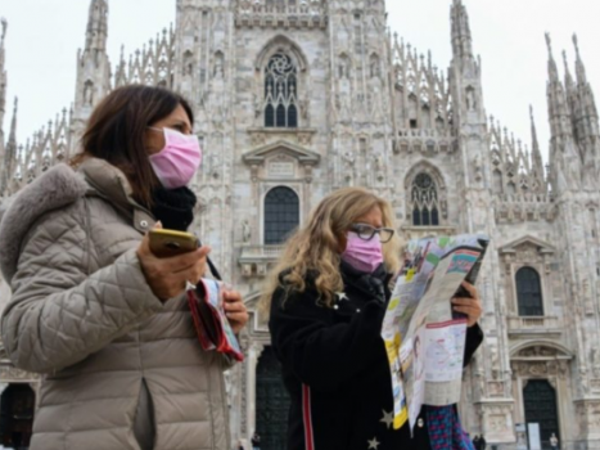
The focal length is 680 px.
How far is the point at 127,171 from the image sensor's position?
102 inches

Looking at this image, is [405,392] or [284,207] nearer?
[405,392]

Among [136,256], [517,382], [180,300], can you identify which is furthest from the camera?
[517,382]

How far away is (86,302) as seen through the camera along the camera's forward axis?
2.02 metres

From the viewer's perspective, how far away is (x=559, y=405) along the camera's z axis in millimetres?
22938

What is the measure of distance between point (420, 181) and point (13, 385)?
1562 cm

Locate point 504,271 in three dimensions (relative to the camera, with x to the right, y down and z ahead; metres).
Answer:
(7.12, 1.64, 24.05)

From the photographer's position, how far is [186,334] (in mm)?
2437

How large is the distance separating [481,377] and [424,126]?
30.1 feet

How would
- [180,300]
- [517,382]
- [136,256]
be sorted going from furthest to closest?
[517,382] → [180,300] → [136,256]

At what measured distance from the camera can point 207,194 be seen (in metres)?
22.8

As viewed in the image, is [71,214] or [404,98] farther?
[404,98]

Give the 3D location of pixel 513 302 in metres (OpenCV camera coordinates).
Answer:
(7.37, 2.69, 23.85)

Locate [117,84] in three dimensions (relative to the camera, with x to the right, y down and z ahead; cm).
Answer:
(-679, -523, 2515)

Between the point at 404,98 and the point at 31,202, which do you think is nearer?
the point at 31,202

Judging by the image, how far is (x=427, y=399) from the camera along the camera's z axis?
3.04 meters

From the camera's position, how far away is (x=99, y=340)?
2.04 metres

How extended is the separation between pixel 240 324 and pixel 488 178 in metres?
22.3

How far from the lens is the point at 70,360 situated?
2039 mm

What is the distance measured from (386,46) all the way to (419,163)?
476 centimetres

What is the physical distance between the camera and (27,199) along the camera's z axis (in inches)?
89.0

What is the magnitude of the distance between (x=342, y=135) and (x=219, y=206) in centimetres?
499

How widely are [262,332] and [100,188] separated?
798 inches
